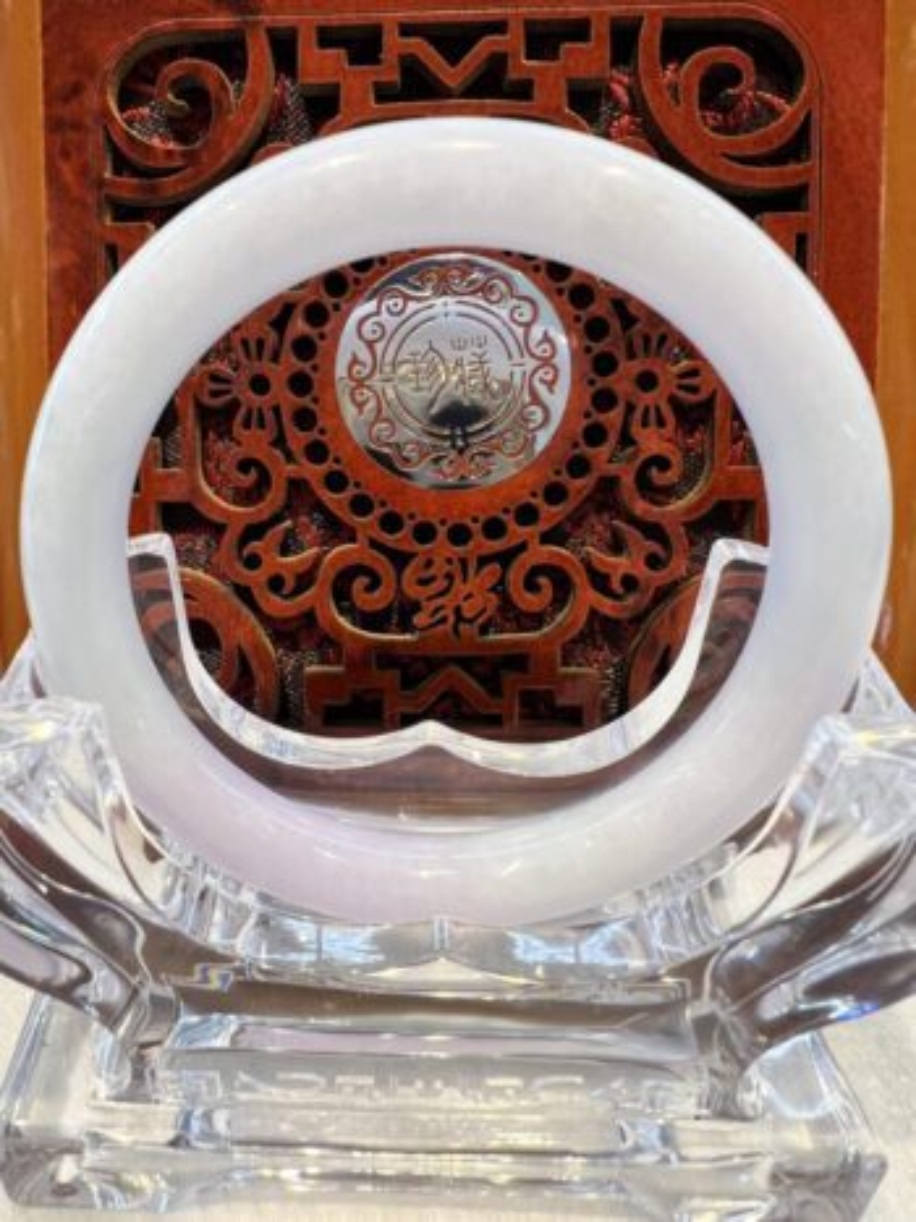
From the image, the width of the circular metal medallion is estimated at 3 cm.
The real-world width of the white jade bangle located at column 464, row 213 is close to 7 cm.
